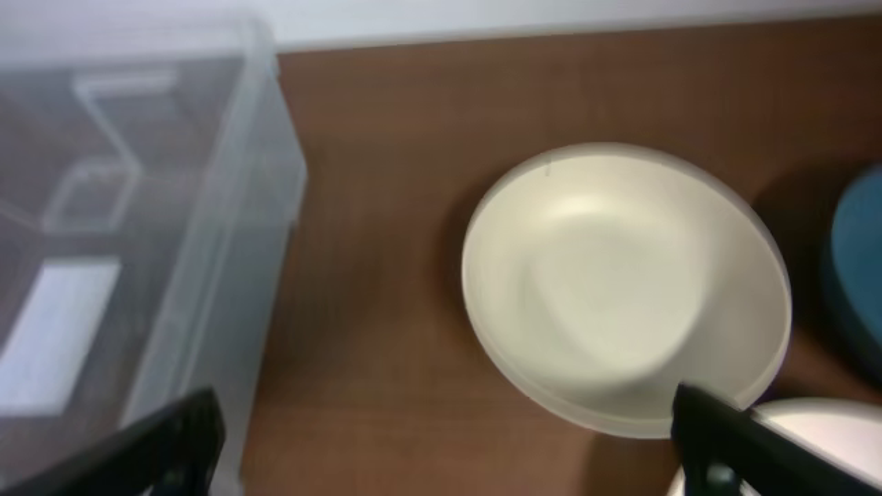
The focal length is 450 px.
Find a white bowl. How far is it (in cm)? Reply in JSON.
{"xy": [626, 288], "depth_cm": 32.9}
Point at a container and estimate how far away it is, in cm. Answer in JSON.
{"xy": [155, 167], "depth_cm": 43.1}
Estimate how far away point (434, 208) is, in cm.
38.2
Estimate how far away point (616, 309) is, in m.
0.322
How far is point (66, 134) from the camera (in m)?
0.408
